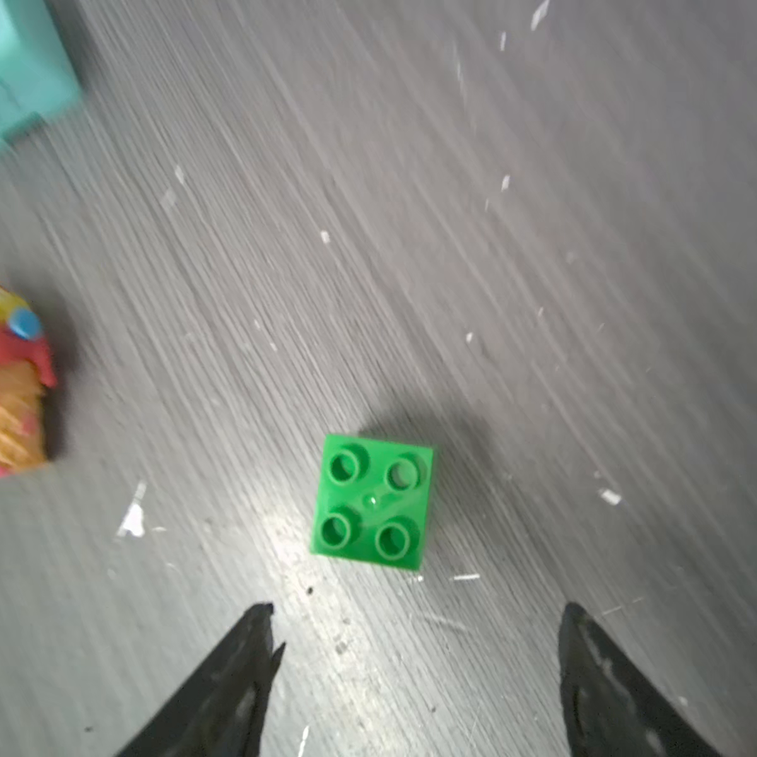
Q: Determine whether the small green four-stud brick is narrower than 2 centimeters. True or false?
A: False.
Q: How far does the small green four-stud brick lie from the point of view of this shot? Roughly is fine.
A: Roughly 12 centimeters.
